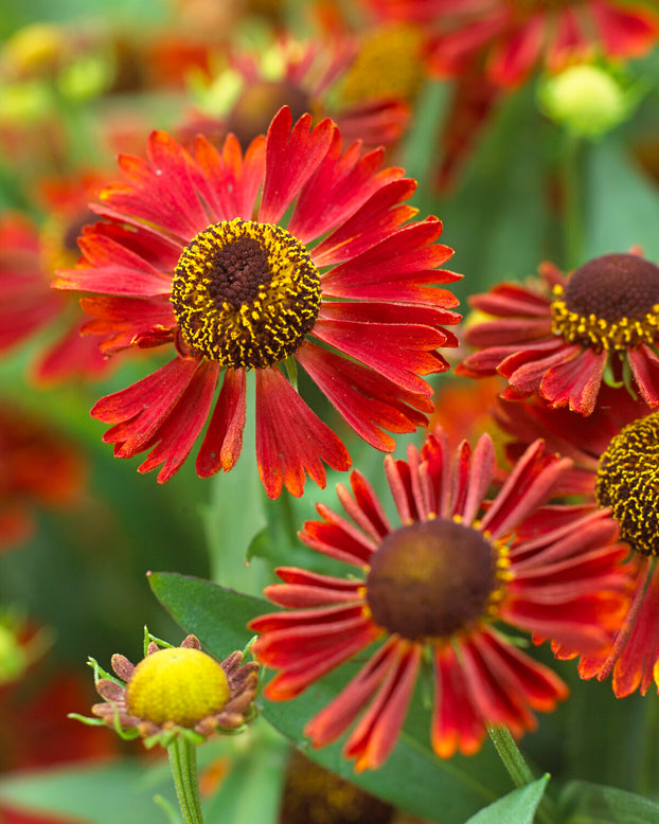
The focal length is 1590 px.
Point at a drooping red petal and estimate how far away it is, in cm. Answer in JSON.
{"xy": [364, 396], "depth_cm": 19.8}
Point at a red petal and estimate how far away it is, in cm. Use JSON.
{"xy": [291, 437], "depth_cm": 19.5}
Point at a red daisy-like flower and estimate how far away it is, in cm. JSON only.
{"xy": [265, 299], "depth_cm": 19.8}
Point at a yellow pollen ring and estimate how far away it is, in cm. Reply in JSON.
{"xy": [245, 293], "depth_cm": 19.9}
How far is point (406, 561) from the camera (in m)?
0.166
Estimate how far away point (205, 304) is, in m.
0.198
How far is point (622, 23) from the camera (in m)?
0.283
